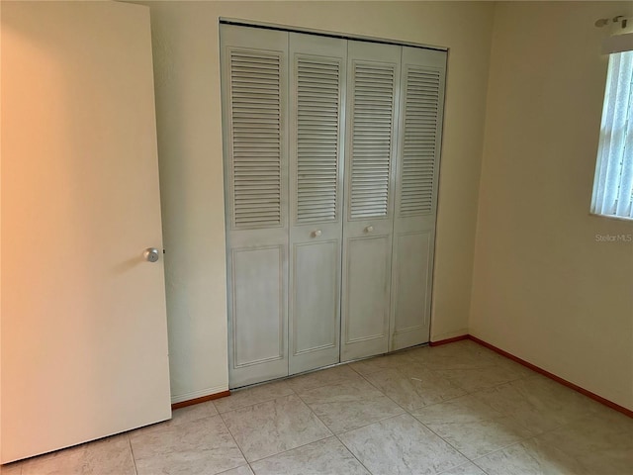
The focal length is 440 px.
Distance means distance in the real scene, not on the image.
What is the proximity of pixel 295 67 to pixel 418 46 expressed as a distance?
89 centimetres

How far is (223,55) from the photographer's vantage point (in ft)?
7.29

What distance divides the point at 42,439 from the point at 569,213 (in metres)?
3.00

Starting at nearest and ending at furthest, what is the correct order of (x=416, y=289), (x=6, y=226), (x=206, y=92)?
(x=6, y=226) → (x=206, y=92) → (x=416, y=289)

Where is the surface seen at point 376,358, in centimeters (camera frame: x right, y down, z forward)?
(41, 83, 300)

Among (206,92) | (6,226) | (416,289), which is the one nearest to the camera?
(6,226)

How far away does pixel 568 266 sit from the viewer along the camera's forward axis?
2635 mm

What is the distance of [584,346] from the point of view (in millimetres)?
2588

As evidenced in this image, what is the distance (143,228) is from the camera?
2.00 metres

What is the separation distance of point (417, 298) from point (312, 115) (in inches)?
58.9

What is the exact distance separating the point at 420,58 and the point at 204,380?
2352 millimetres

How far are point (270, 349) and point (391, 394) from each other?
0.76 m

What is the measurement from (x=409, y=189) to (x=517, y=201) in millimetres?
721

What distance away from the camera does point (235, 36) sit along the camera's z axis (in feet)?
7.31

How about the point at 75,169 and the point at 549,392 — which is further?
the point at 549,392

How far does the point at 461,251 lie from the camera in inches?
127

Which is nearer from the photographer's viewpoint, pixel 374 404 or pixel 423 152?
pixel 374 404

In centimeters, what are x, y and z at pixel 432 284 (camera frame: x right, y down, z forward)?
(84, 34, 316)

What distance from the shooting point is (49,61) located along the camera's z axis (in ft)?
5.71

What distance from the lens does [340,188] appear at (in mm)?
2660

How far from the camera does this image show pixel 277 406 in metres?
2.42

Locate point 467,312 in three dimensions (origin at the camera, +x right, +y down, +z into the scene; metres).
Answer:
(1.17, 0.58, 3.37)
